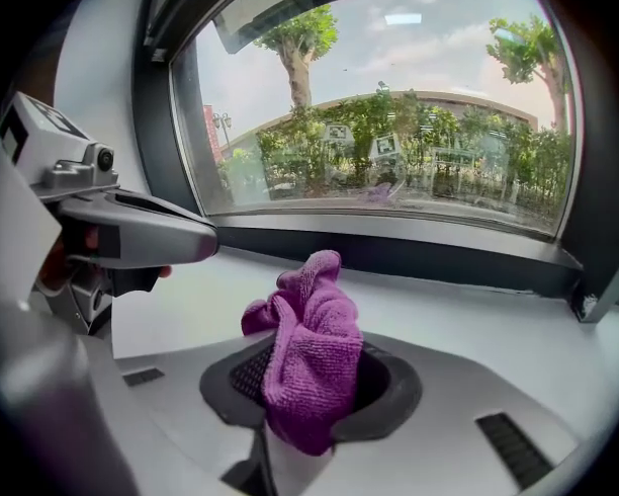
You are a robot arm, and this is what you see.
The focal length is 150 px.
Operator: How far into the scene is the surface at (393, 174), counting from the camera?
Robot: 0.193 meters
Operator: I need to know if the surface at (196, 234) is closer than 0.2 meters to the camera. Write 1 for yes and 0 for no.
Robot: 1
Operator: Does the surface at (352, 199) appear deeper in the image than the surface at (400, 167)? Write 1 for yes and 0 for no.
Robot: 1
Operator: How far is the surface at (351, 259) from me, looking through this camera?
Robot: 0.194 meters
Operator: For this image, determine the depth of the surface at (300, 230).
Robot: 0.212 meters
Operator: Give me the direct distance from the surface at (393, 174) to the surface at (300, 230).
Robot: 0.159 meters
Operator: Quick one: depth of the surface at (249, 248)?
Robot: 0.291 meters
